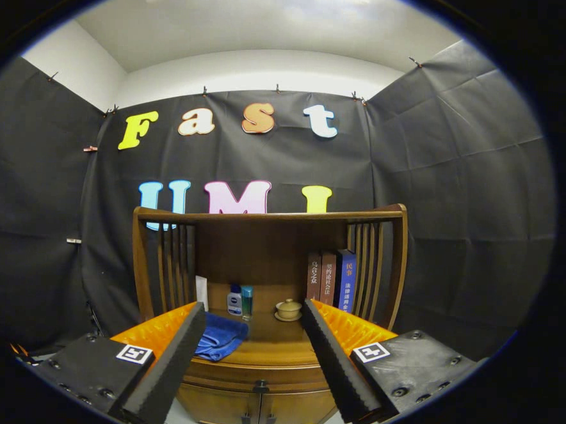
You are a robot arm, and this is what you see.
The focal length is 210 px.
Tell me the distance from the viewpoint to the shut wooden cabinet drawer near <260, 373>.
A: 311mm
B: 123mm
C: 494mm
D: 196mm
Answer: A
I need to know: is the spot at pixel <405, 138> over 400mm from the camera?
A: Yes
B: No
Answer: A
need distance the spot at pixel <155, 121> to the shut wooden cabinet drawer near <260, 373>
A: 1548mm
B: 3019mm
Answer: A
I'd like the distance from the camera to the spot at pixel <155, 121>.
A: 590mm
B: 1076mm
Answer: B
